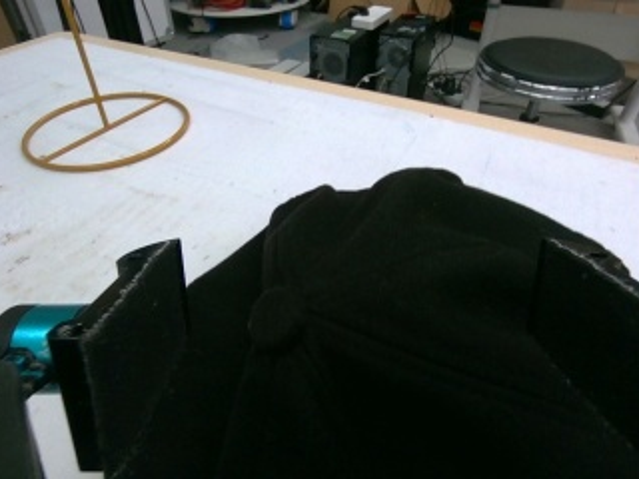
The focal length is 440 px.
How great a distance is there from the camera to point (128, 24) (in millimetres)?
1412

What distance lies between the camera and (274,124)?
0.442m

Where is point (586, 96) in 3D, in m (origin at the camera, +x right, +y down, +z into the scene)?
(0.581, -0.312, 0.949)

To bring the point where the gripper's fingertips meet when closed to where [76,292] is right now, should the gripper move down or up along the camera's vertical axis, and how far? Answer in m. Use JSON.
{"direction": "down", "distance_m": 0.027}

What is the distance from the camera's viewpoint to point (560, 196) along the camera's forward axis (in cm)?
35.1

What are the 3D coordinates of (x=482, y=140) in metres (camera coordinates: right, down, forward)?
(0.155, -0.094, 0.416)

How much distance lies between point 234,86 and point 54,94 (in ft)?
0.688

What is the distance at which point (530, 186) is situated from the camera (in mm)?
360

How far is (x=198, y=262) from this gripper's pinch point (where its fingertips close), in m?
0.203

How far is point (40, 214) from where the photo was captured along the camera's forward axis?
1.091 feet

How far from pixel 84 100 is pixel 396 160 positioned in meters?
0.353

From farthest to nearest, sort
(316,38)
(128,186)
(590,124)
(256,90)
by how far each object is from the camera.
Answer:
(590,124), (316,38), (256,90), (128,186)

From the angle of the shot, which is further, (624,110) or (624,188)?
(624,110)

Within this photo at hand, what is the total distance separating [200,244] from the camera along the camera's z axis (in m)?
0.307

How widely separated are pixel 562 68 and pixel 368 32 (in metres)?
0.835

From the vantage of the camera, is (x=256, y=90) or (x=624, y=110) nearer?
(x=256, y=90)

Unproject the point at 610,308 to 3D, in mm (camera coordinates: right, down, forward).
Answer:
(50, 12, 74)

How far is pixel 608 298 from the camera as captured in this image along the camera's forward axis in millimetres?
75

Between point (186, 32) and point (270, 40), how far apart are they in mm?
577

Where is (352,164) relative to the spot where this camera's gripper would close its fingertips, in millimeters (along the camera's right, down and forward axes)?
(22, -72, 272)

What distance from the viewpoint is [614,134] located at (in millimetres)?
1762

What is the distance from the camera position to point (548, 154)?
398 mm

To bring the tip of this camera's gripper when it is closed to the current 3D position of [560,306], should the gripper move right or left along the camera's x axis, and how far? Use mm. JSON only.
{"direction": "right", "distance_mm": 41}

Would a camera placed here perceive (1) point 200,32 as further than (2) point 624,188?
Yes

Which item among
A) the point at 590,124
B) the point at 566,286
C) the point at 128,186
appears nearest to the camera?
the point at 566,286

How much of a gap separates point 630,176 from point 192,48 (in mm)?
2622

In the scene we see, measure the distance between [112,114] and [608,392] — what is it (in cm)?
49.9
